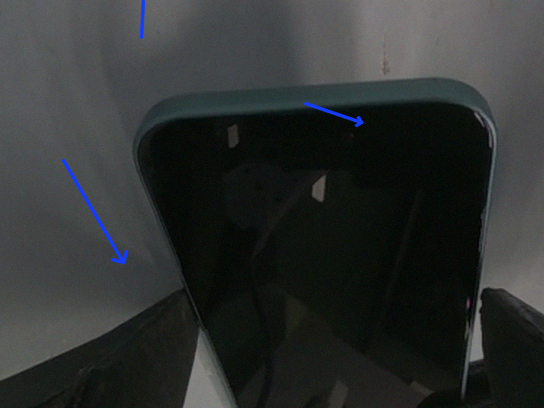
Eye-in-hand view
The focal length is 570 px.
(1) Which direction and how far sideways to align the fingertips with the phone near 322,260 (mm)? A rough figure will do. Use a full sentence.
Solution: Laterally, the phone near 322,260 lies away from the gripper tips by 3 millimeters to the left.
